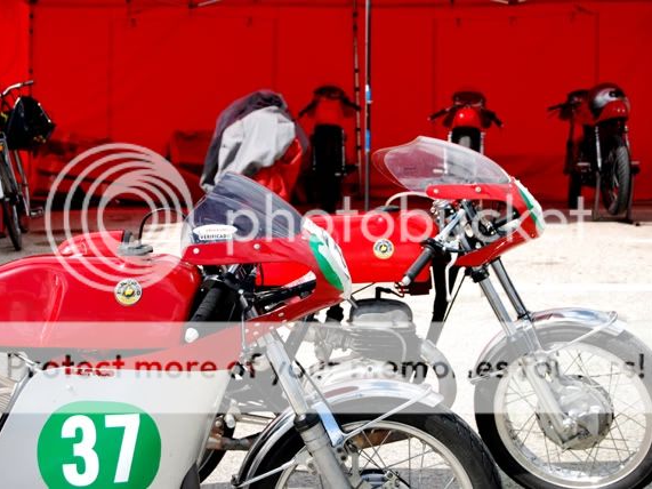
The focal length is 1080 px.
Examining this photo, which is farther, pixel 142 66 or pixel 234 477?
pixel 142 66

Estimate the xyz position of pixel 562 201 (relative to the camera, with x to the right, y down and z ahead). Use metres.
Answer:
(2.76, -0.50, 12.67)

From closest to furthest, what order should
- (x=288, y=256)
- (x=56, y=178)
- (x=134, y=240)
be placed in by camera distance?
(x=288, y=256)
(x=134, y=240)
(x=56, y=178)

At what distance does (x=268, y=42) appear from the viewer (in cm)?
1269

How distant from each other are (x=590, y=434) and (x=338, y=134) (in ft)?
26.0

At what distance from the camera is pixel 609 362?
3.58 meters

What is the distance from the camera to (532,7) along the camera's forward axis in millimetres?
12501

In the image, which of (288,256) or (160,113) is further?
(160,113)

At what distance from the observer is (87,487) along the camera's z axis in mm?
2670

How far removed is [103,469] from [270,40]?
10.4 metres

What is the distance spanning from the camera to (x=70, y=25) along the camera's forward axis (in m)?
12.5

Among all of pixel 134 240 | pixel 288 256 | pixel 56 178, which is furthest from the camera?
pixel 56 178

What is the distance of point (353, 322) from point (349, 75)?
31.2 feet

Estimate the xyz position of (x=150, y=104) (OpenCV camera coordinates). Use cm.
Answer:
(-207, -165, 1275)

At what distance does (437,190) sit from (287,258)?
123 centimetres

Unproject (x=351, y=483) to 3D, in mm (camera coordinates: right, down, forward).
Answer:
(62, 594, 2689)

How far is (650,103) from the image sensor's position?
12.6 m

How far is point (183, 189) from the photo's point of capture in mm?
3590

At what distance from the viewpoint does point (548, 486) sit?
12.1 ft

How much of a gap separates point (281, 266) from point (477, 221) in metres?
0.68

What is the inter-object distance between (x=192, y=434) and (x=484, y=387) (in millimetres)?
1323

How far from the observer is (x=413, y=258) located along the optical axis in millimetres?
3686
